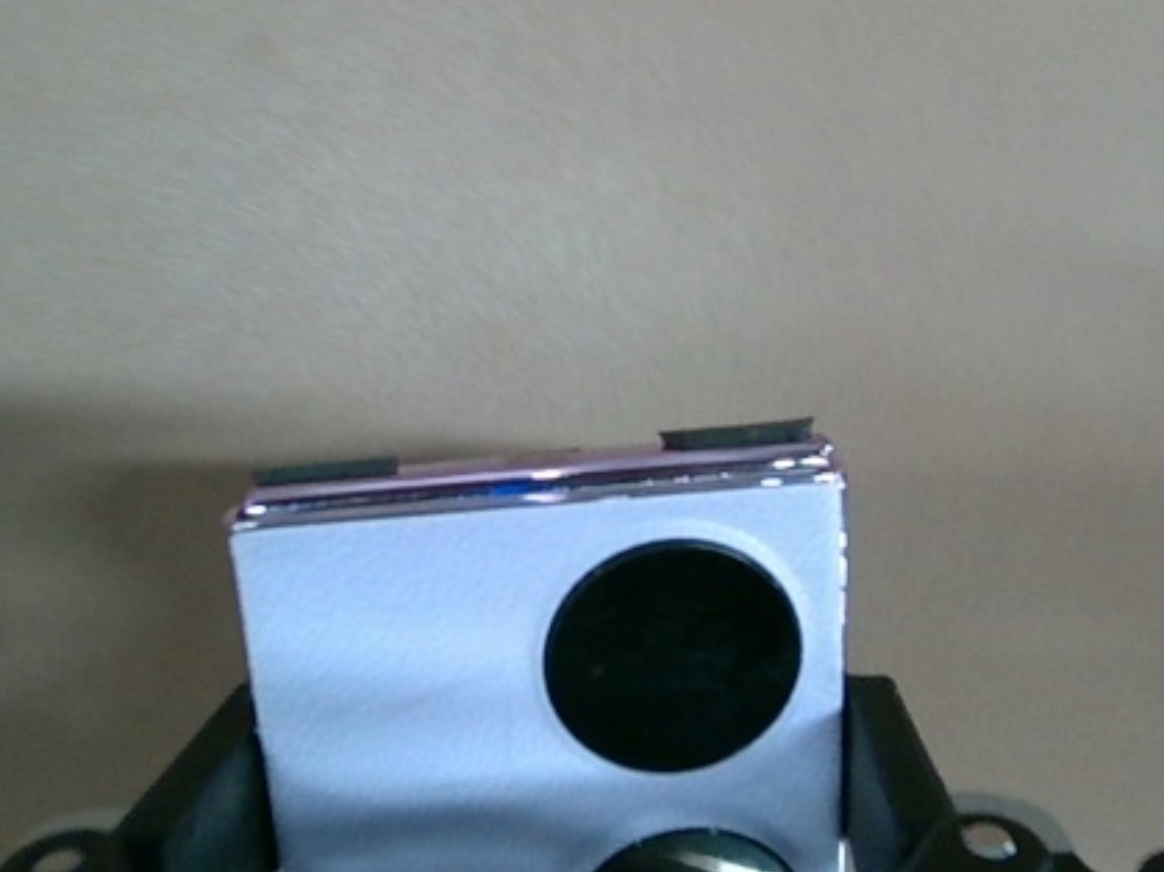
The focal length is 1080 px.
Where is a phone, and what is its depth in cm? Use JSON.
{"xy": [551, 676], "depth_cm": 12.9}
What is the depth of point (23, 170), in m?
0.181
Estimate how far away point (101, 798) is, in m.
0.183
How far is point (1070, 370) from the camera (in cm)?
26.5
